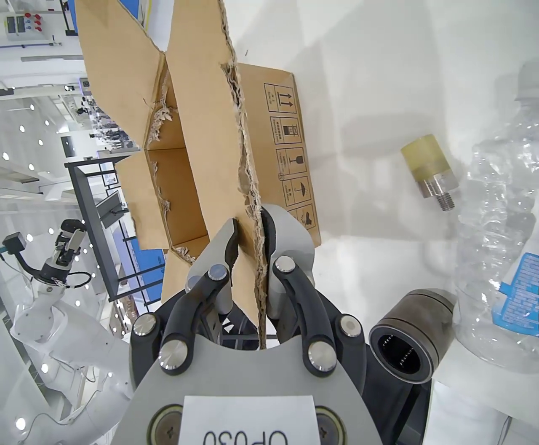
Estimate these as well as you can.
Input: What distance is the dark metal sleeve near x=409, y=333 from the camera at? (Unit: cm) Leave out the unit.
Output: 14.5
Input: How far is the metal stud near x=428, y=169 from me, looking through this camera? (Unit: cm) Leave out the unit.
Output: 15.2
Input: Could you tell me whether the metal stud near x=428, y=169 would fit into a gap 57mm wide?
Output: Yes.
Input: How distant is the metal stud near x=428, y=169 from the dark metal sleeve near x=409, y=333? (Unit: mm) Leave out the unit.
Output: 130
